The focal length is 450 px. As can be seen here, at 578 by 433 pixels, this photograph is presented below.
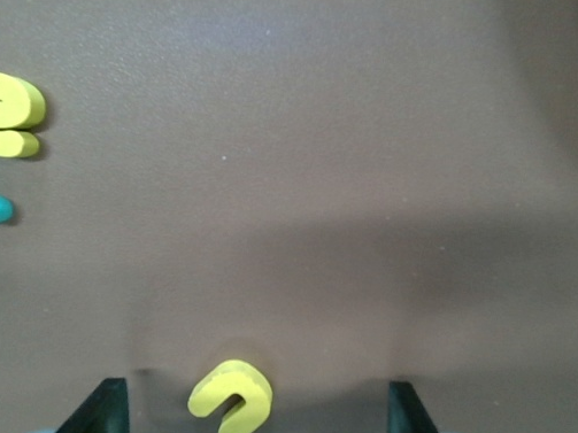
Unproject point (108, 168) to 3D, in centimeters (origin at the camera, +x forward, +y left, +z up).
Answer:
(14.4, 5.8, 1.6)

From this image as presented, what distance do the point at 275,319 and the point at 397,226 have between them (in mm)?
50

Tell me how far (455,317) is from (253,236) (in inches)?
2.78

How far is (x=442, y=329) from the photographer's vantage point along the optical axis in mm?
143

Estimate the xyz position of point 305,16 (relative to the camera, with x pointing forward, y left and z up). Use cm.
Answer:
(13.4, -0.5, 5.9)

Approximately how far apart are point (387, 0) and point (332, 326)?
102mm

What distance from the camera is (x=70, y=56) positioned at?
14.0 centimetres

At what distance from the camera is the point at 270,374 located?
0.150m

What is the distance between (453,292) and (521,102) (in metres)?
0.061

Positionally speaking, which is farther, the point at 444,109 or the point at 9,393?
the point at 9,393

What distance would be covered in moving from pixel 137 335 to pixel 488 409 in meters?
0.122

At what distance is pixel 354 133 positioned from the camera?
0.137m

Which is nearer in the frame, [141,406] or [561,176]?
[561,176]

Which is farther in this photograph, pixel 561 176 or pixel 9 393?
pixel 9 393

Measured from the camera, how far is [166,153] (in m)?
0.142

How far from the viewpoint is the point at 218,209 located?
144 mm

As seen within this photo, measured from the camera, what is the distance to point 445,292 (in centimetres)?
14.2

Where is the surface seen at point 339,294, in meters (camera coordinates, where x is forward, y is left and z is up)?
(0.144, -0.016, -0.026)

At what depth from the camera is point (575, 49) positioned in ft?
0.418

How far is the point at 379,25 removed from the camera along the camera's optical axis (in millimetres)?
132

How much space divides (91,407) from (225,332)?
4.5 cm
